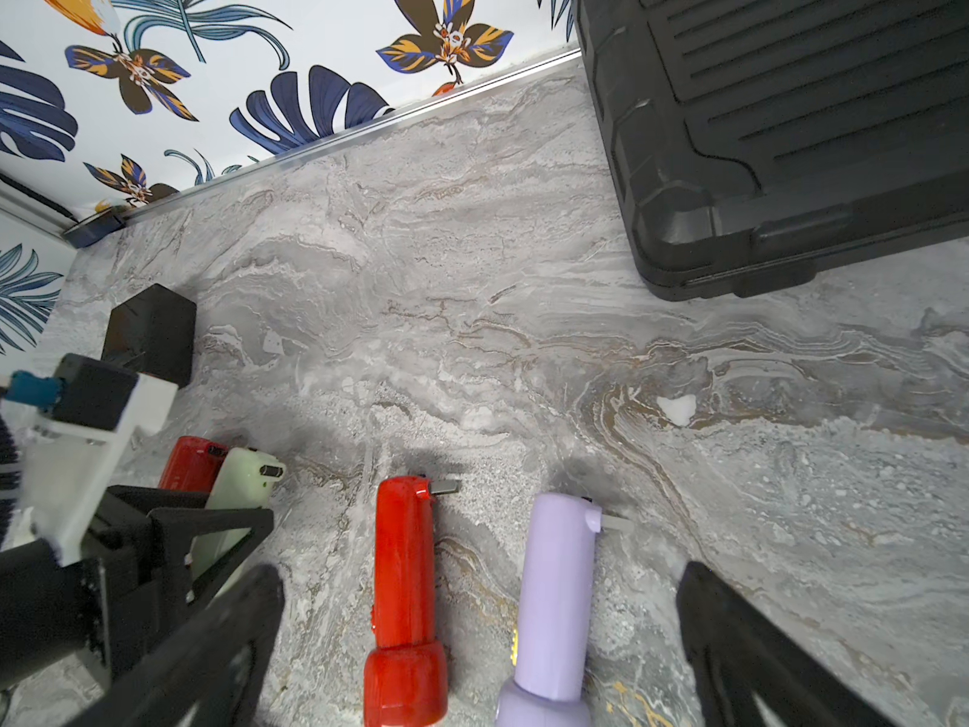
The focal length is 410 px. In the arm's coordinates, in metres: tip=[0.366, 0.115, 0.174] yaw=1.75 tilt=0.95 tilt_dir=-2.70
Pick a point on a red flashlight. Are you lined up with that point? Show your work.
Red flashlight: pixel (404, 695)
Where the gripper would land if lowered straight down: (574, 574)
Error right in the image ≈ -0.097 m
Error up in the image ≈ -0.057 m
Image right, in the arm's axes = (cos(yaw), sin(yaw)) = (cos(1.75), sin(1.75)) = (-0.178, 0.984)
Image up, in the arm's axes = (-sin(yaw), cos(yaw)) = (-0.984, -0.178)
Move = error right × image right + error up × image up = -0.097 × (-0.178, 0.984) + (-0.057) × (-0.984, -0.178) = (0.073, -0.085) m
Goal = tip + move = (0.366, 0.115) + (0.073, -0.085) = (0.439, 0.030) m
Distance to move = √(0.073² + (-0.085)²) = 0.112 m
Lined up (within 0.02 m)? 0.112 ≥ 0.02, so no
